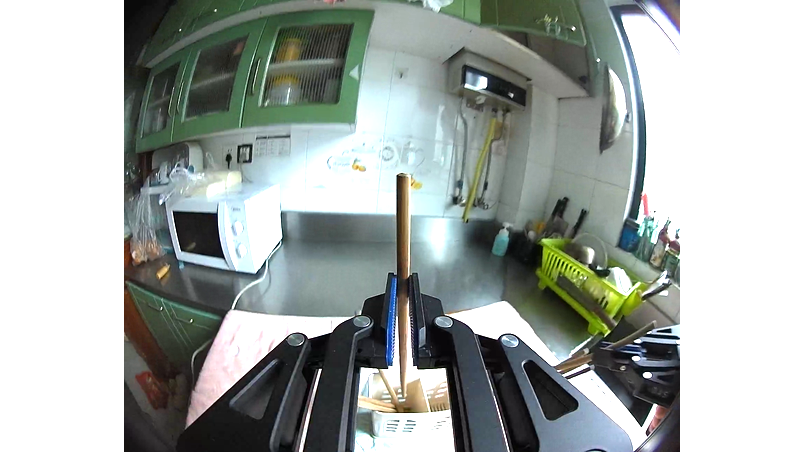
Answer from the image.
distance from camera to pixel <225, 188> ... 58.5 centimeters
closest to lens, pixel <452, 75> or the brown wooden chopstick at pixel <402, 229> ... the brown wooden chopstick at pixel <402, 229>
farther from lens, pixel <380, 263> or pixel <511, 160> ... pixel <511, 160>
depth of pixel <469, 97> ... 81.0 centimeters
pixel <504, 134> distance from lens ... 95.5 centimeters
